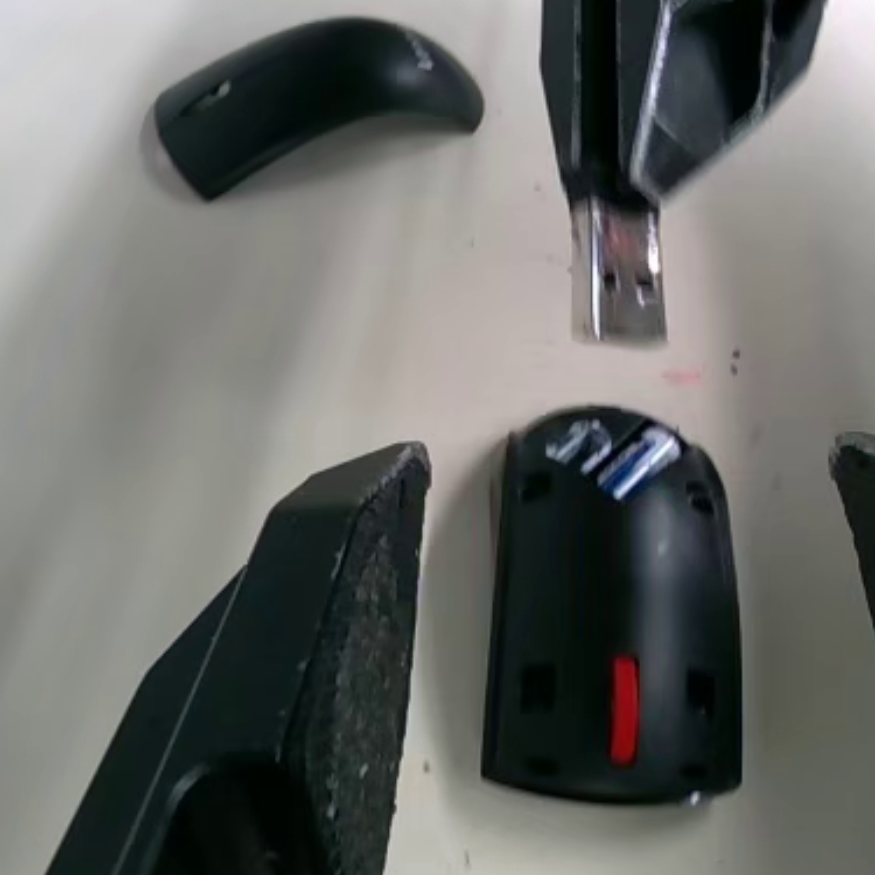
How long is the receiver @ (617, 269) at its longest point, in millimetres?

Roughly 14 mm.

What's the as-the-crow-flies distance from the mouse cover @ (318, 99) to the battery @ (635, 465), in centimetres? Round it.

Roughly 17 cm.

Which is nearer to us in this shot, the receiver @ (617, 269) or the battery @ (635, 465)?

The receiver.

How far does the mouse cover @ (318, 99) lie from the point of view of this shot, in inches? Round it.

Roughly 12 in.

